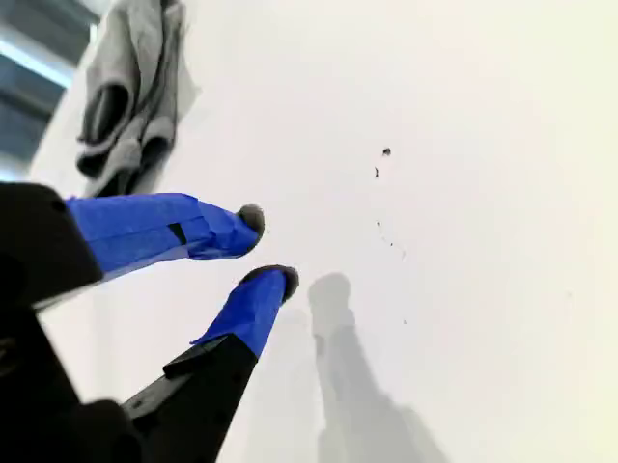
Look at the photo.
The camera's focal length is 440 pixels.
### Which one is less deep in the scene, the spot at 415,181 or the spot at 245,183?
the spot at 415,181

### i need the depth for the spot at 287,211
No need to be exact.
191 mm

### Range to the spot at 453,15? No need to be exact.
157 mm

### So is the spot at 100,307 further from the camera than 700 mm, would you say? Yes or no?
no

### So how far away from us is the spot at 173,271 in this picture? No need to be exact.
250 mm

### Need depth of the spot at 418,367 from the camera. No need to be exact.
125 mm

